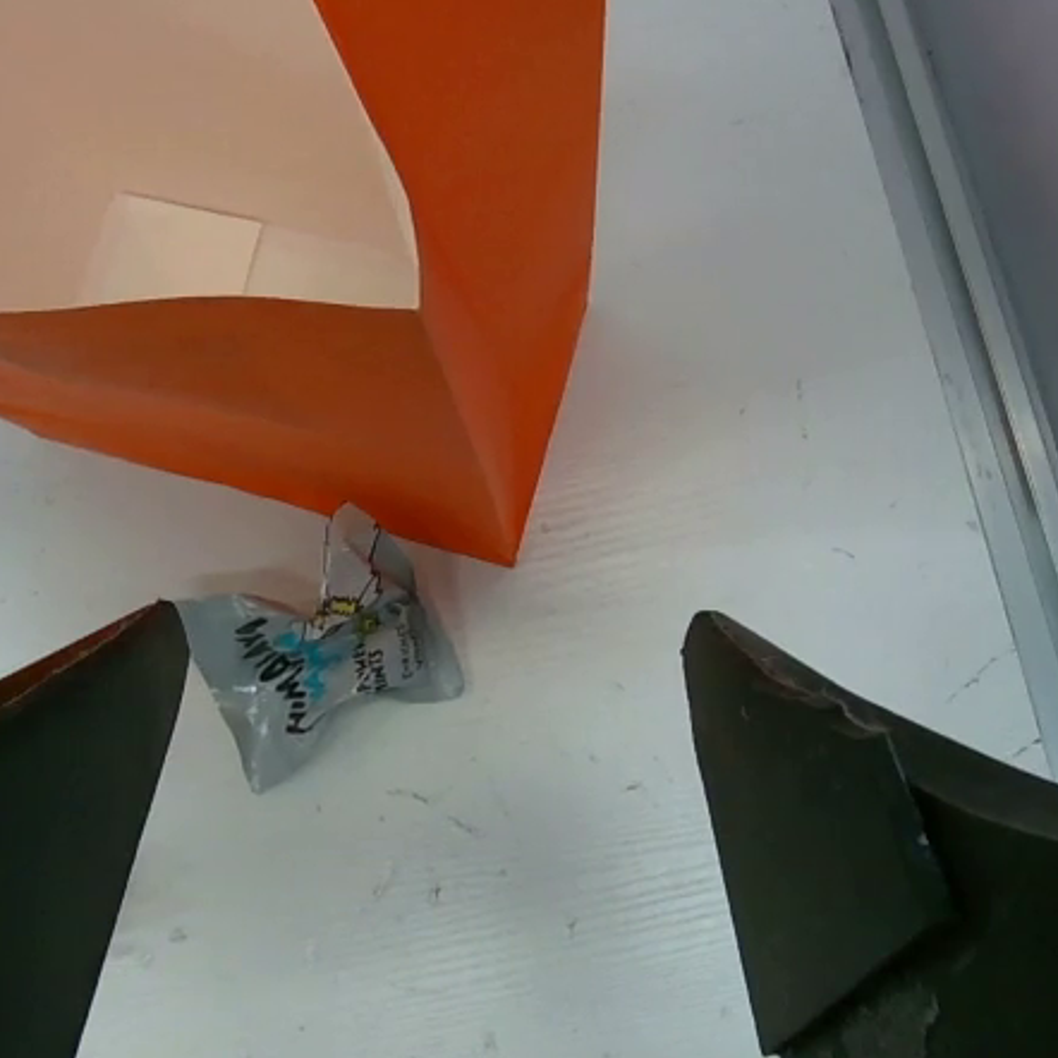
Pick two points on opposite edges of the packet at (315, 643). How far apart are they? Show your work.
Actual span ≈ 8.9 cm
Edges: (213, 693), (416, 594)
Span in pixels = √((416 - 213)² + (693 - 594)²) = 226 px
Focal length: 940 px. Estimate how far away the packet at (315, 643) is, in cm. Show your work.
Distance from the camera = focal length × actual span / span in pixels = 940 × 8.9 / 226 = 37.0 cm
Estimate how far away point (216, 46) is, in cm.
40.6
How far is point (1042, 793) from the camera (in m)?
0.079
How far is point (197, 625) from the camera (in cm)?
33.9
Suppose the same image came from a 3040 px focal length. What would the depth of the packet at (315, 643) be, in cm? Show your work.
Distance from the camera = focal length × actual span / span in pixels = 3040 × 8.9 / 226 = 119.7 cm
